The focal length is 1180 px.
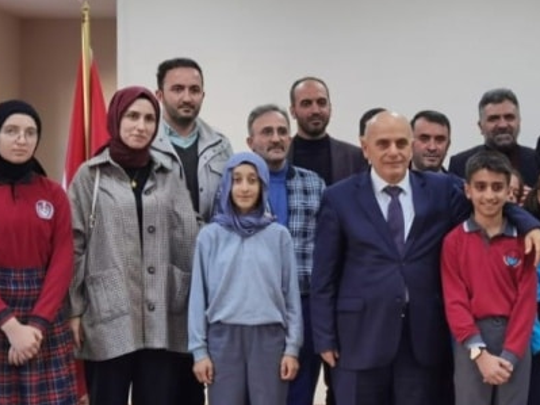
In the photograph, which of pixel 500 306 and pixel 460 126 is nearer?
pixel 500 306

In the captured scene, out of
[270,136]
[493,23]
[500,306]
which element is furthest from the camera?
[493,23]

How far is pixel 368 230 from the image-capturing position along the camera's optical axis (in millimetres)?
4175

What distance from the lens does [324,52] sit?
7976mm

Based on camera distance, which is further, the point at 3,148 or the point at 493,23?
the point at 493,23

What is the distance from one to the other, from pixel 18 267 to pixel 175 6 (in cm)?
421

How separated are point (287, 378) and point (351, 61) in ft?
13.2

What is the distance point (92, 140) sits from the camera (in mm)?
6831

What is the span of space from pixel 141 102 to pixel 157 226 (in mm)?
455

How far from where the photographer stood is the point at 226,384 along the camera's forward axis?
4294 millimetres

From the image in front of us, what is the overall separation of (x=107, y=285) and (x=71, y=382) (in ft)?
1.21

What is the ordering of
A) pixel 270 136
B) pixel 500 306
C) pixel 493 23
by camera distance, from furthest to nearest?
pixel 493 23, pixel 270 136, pixel 500 306

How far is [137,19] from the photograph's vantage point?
8.11 meters

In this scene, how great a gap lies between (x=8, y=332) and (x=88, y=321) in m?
0.36

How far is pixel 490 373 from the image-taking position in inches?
158

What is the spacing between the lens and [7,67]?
12.1 metres

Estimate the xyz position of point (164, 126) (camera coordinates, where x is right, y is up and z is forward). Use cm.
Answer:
(-41, 30, 481)

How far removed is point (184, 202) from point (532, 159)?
4.94 ft

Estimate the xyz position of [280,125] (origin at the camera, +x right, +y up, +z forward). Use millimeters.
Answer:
(47, 306, 4783)

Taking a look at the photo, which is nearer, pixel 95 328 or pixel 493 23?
pixel 95 328

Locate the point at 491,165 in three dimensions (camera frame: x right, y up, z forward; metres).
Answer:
(0.77, 0.13, 4.05)

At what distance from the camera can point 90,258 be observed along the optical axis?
4368 mm

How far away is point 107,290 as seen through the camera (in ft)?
14.2
